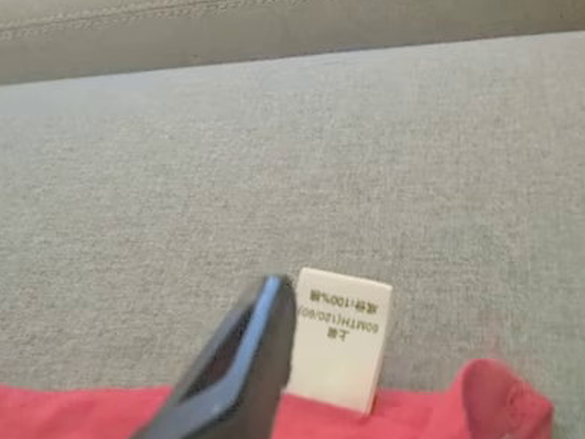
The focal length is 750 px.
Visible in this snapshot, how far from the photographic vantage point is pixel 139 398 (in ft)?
0.669

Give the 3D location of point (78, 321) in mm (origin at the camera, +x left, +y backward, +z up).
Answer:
(63, -239, -31)

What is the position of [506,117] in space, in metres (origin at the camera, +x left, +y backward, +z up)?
(-0.080, -0.273, 0.039)

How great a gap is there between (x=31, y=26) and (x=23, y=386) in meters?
0.408

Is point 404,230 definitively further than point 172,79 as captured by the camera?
No

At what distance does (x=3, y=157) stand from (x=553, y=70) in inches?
9.09

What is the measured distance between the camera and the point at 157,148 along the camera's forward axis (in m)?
0.312

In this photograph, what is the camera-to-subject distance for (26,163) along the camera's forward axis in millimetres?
327

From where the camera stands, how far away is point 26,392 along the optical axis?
21.7 centimetres

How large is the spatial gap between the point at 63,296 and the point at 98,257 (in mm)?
18

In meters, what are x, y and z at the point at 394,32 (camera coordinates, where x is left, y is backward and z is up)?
(-0.069, -0.503, 0.126)

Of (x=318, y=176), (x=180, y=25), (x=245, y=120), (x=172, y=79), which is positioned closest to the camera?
(x=318, y=176)

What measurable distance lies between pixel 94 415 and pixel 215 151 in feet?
0.408

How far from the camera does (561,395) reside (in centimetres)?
17.3

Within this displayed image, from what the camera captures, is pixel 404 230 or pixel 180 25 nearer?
pixel 404 230

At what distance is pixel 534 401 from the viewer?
16.6cm

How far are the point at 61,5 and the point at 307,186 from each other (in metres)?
0.373

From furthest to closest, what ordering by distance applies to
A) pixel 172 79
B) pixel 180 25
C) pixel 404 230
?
pixel 180 25, pixel 172 79, pixel 404 230

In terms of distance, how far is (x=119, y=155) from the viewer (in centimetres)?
31.5

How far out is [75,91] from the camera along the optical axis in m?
0.399

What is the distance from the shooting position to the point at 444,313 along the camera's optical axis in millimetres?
202

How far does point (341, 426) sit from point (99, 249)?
0.391ft
